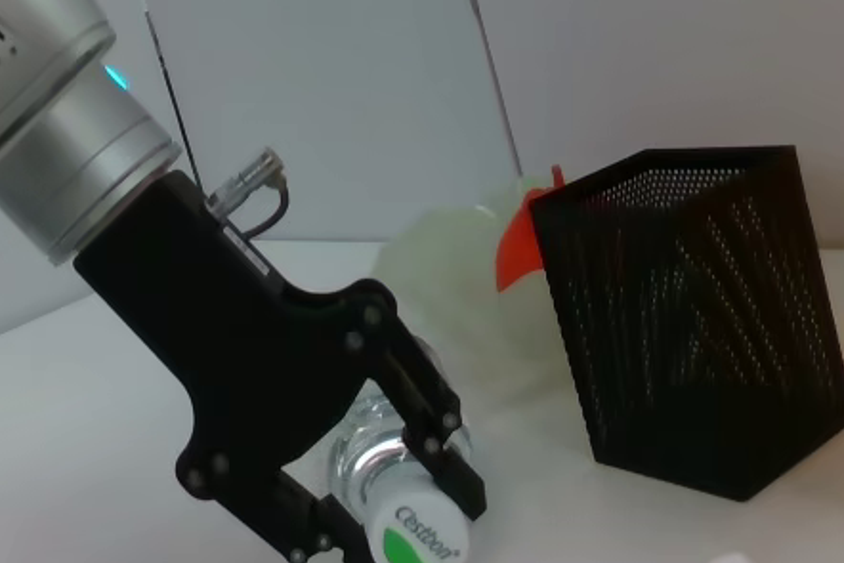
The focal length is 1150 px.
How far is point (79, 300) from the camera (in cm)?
101.6
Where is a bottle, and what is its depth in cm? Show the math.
Position in the image: (422, 537)
Edges: (354, 515), (424, 468)
Apparent span = √((424 − 354)² + (515 − 468)²) = 84 px
True span ≈ 2.8 cm
Depth = focal length × true span ÷ apparent span = 1150 × 2.8 ÷ 84 = 38.3 cm
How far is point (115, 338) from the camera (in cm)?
85.1
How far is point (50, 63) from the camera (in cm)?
32.5
